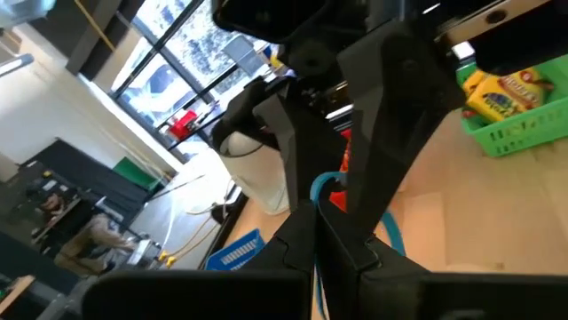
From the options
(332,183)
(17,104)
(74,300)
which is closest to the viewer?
(332,183)

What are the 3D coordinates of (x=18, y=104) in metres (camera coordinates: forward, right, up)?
(3.871, -3.653, 0.794)

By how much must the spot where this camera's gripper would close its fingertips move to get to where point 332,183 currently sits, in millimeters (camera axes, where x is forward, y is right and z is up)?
(47, 15, 8)

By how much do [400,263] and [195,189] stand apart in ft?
13.159

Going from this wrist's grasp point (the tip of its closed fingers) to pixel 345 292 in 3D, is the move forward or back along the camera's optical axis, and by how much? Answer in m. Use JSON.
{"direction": "back", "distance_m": 0.042}

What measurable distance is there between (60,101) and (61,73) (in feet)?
1.325

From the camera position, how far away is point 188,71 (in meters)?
3.821

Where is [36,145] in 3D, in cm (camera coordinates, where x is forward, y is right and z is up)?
(407.6, -358.3, 25.1)

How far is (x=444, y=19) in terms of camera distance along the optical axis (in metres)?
0.116

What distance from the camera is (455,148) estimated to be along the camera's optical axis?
1.269 ft

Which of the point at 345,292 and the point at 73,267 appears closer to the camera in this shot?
the point at 345,292

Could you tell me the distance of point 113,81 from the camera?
4.192 meters

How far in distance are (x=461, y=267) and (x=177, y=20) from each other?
3.883 m

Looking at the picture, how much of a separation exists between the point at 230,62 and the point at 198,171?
163.7 centimetres

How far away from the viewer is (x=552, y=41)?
0.359 feet

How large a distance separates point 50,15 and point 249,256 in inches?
187.86

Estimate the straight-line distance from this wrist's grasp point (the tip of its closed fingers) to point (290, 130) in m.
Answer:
0.064

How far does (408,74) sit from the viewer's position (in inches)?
4.62

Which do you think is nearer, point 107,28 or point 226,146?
point 226,146

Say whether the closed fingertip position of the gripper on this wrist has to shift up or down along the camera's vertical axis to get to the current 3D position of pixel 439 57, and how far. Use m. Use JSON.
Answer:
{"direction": "up", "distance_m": 0.063}

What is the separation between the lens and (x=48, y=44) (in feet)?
12.925

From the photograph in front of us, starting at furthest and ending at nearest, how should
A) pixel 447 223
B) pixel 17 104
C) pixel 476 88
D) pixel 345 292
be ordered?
pixel 17 104 > pixel 476 88 > pixel 447 223 > pixel 345 292

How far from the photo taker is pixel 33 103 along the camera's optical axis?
3.959 metres

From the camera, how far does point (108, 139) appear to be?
14.891ft

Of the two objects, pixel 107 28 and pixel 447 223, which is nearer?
pixel 447 223

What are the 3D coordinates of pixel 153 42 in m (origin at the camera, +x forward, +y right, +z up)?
(3.641, -1.693, 1.538)

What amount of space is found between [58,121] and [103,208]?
2.034 meters
